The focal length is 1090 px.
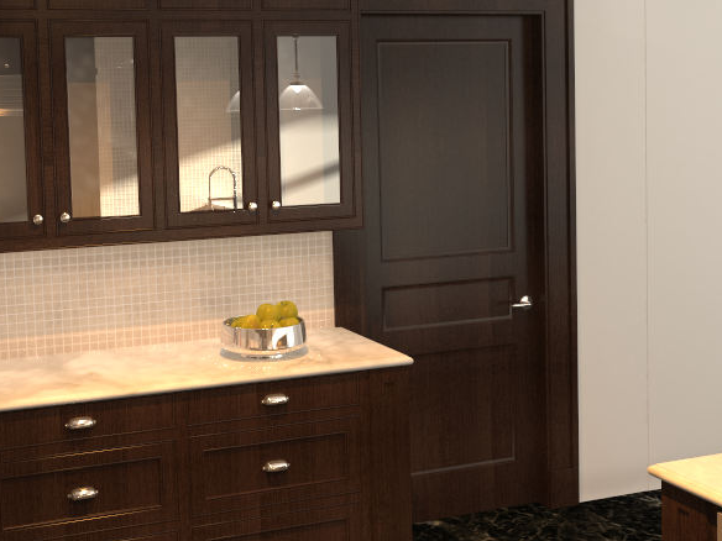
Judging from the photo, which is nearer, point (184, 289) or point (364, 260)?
point (184, 289)

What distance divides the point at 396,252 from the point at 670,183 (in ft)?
4.51

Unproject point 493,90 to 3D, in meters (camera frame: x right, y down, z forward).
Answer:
(0.58, -0.79, 4.79)

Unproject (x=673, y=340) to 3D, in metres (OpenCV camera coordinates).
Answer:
(1.43, 0.31, 5.23)

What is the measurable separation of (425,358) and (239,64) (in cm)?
162

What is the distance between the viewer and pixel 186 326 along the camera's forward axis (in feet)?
13.9

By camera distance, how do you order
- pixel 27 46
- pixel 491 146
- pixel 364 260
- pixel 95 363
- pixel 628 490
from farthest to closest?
pixel 628 490 > pixel 491 146 > pixel 364 260 > pixel 95 363 > pixel 27 46

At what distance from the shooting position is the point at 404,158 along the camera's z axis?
15.2ft

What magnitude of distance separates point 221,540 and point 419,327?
1.41m

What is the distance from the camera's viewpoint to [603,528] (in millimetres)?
4821

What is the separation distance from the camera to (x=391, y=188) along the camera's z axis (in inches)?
183

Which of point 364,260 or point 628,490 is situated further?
point 628,490

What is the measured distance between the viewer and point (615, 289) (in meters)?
5.06

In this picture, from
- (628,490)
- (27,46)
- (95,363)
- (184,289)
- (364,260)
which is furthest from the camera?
(628,490)

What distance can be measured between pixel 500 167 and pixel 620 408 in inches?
49.2

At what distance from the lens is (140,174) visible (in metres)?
3.78

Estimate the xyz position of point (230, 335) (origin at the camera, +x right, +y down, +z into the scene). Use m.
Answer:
(-0.46, 0.23, 3.89)

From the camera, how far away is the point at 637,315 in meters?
5.13

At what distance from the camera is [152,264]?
4147 mm

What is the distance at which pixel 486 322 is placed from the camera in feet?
16.1

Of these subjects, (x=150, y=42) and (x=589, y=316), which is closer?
(x=150, y=42)

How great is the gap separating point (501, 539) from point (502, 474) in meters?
0.39

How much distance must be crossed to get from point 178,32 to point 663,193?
247 cm
